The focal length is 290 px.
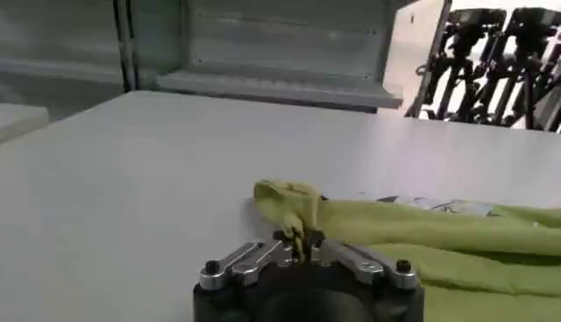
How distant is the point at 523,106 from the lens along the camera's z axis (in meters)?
1.268

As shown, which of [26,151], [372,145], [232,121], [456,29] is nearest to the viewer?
[26,151]

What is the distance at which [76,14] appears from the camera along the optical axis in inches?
50.90

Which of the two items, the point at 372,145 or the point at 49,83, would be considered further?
the point at 49,83

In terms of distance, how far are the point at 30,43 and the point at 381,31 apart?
1.621 meters

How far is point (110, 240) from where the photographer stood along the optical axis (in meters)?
0.209

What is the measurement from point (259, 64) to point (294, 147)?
3.488 ft

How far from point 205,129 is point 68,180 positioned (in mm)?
196

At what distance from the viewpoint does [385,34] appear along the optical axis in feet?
4.247

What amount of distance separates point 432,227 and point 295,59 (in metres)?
1.239

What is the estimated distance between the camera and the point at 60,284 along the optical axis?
172 mm

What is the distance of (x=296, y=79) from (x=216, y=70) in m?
0.343

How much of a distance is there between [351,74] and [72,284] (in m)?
1.374

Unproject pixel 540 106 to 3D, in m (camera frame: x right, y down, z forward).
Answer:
(1.204, -0.271, 1.335)

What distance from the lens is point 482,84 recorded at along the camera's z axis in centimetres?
116.8

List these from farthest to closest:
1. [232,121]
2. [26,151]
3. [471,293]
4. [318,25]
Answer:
[318,25] > [232,121] > [26,151] > [471,293]

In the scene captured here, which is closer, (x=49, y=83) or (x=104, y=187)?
(x=104, y=187)

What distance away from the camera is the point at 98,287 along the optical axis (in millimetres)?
173

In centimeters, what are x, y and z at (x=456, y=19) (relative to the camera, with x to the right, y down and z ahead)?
(69.2, -57.4, 113.5)

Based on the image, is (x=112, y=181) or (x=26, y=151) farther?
(x=26, y=151)

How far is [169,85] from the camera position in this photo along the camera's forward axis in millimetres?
1050

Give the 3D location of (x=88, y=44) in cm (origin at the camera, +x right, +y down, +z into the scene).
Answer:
(-90.1, -56.5, 134.2)

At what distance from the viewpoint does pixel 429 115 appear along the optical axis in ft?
4.217
